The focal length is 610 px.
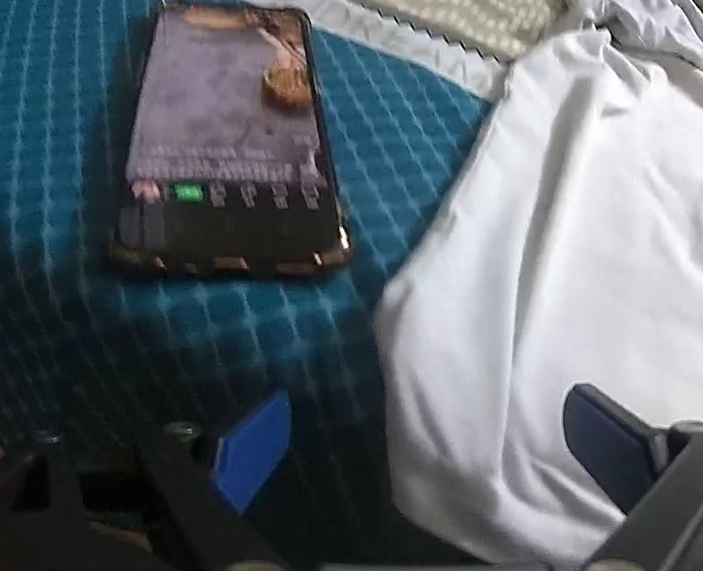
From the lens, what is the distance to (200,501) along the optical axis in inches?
3.08

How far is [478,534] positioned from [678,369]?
105 millimetres

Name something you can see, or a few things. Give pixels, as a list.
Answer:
- white shirt [665, 217]
- phone [233, 135]

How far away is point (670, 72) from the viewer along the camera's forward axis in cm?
38.0

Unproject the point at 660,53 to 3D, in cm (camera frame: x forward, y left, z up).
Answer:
(38.6, -22.3, 17.1)

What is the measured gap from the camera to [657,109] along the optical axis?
332 mm

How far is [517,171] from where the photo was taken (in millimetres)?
254

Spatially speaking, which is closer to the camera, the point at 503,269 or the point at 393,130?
the point at 503,269

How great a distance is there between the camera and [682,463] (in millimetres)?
81

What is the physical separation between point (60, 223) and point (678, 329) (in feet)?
0.76

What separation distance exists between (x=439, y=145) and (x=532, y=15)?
198 millimetres

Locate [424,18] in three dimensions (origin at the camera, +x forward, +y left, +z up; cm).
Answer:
(35.0, -4.2, 16.4)

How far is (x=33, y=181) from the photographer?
0.20 metres

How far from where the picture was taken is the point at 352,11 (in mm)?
340

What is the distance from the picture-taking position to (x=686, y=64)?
377mm

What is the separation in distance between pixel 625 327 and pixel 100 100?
23.0 cm
